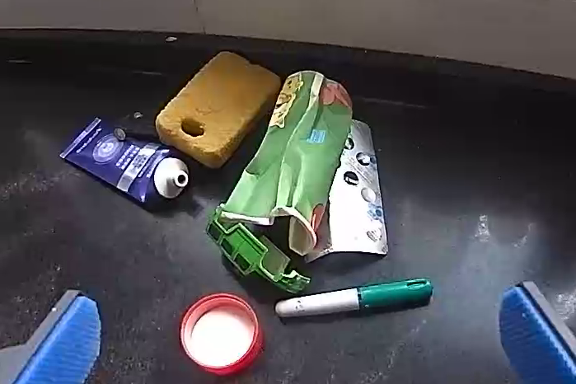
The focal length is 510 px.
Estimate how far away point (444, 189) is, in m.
0.365
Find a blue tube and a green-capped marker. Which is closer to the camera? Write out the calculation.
Blue tube: at (127, 162), depth ≈ 40.9 cm
Green-capped marker: at (356, 298), depth ≈ 30.7 cm
Depths: 30.7 < 40.9
Closer: green-capped marker
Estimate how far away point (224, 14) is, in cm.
43.7
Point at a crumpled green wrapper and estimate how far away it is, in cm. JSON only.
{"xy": [294, 150], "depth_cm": 33.8}
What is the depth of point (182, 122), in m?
0.389
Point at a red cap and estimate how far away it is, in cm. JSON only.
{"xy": [220, 331], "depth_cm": 31.2}
